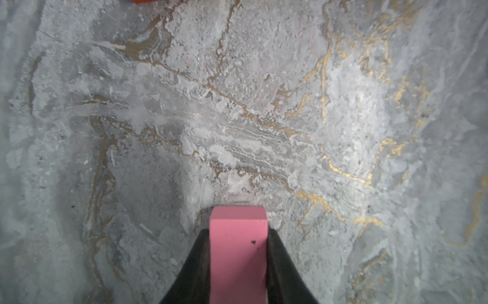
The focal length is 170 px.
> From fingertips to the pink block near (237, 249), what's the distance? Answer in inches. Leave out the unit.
0.6
